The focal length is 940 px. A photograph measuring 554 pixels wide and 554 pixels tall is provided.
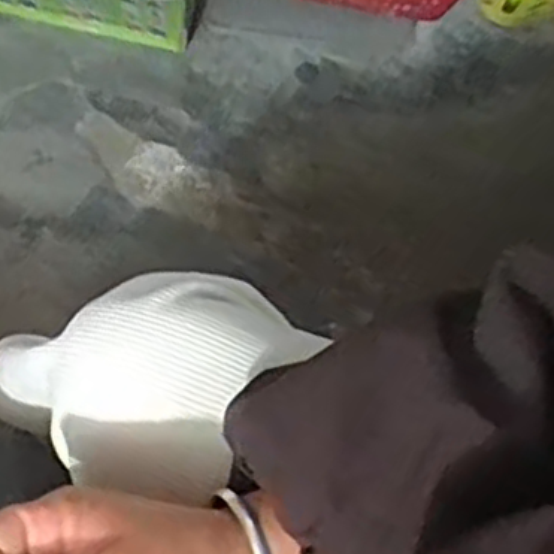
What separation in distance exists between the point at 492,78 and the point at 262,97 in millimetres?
245

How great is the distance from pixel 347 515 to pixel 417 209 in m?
0.692

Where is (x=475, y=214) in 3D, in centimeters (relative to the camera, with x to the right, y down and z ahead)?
(20.0, -6.4, 101.1)

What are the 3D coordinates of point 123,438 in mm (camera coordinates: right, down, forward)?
(-72, 75, 433)

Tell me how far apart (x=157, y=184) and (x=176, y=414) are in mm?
559

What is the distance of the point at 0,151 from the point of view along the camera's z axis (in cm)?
94.8

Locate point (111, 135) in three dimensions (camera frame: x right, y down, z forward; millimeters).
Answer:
(-171, -147, 960)

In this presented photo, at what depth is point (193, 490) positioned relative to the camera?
441 millimetres

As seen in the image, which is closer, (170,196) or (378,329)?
(378,329)

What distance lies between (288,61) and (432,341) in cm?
64.9

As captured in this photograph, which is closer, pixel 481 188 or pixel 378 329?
pixel 378 329

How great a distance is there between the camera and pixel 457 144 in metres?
1.029

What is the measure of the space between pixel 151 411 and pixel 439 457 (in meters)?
0.138

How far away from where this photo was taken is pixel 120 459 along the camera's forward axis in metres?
0.438

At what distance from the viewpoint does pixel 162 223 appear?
3.094 feet

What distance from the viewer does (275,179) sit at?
96.1cm

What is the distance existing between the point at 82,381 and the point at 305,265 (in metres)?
0.537

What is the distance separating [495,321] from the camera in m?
0.398

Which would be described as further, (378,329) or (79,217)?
(79,217)

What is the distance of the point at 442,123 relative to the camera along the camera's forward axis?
1025mm

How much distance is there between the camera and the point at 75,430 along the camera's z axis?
0.444m
